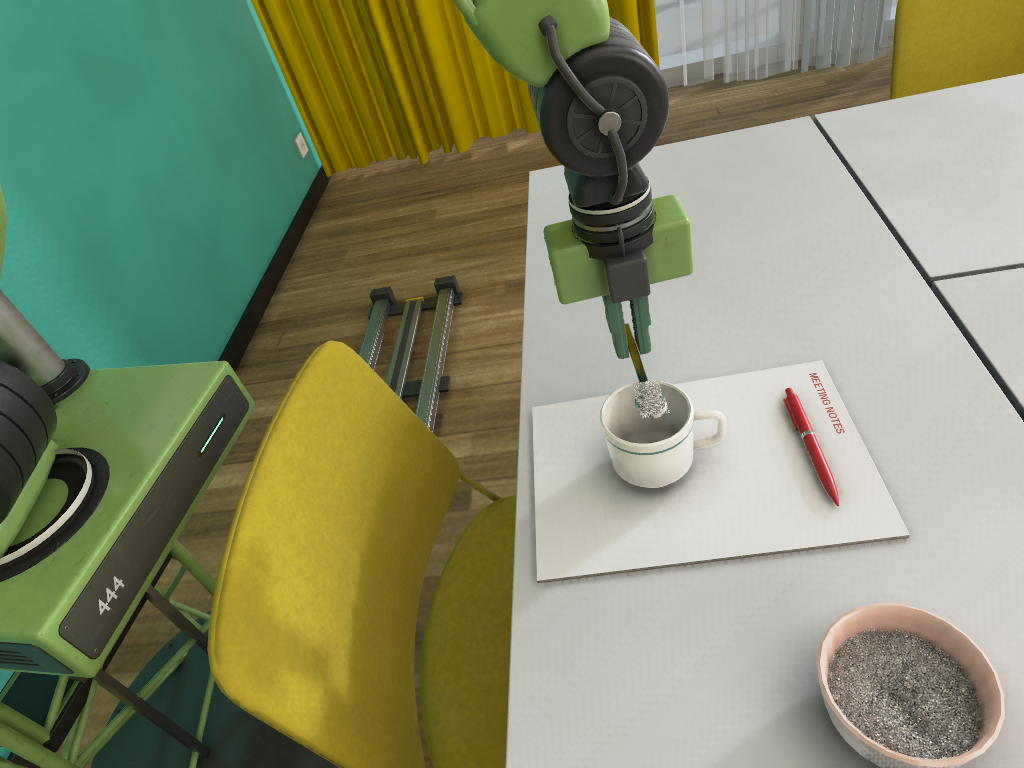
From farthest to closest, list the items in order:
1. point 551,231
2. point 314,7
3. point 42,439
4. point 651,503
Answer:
1. point 314,7
2. point 42,439
3. point 651,503
4. point 551,231

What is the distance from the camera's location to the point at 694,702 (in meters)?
0.49

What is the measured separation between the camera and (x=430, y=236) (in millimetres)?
2649

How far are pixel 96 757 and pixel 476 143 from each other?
2.74m

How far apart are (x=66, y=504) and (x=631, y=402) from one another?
575mm

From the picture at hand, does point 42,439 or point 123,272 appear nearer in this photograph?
point 42,439

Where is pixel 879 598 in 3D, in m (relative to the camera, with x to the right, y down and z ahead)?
(0.273, 0.159, 0.515)

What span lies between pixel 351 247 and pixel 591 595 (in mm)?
2378

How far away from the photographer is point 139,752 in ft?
3.58

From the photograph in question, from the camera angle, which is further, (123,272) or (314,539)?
(123,272)

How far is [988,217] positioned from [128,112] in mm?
2085

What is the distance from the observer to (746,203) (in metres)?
0.94

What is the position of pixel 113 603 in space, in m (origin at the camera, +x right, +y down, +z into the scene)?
(-0.378, 0.208, 0.658)

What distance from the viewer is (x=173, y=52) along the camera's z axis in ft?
7.26

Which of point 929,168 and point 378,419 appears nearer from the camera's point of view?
point 378,419

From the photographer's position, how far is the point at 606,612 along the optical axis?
1.823 ft

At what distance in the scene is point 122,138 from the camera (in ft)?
6.30

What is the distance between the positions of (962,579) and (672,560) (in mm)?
209

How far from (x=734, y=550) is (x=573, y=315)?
1.226ft

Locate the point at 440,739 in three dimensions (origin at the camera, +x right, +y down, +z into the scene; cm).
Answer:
(-8.2, 40.8, 79.7)

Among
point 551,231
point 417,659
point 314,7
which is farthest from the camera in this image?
point 314,7

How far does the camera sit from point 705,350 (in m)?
0.75

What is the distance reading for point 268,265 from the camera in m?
2.61
